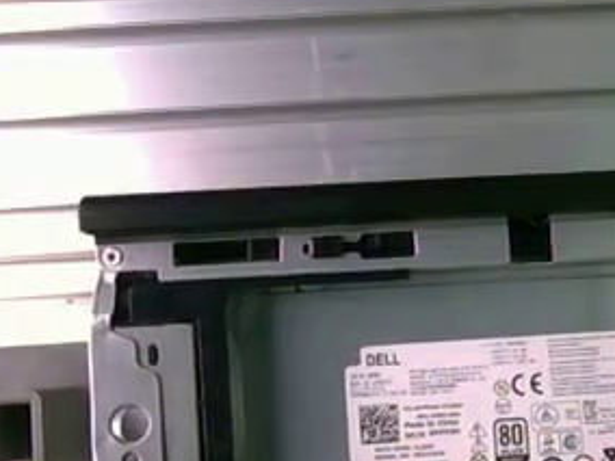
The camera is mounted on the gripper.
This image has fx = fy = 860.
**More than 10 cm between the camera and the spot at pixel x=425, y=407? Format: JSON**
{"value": true}

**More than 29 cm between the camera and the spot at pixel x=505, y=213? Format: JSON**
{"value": false}

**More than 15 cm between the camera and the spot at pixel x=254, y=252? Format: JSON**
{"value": true}

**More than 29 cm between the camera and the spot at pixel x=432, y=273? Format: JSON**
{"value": false}

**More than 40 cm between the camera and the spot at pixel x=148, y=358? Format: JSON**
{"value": false}

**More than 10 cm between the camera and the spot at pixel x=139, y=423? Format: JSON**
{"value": true}

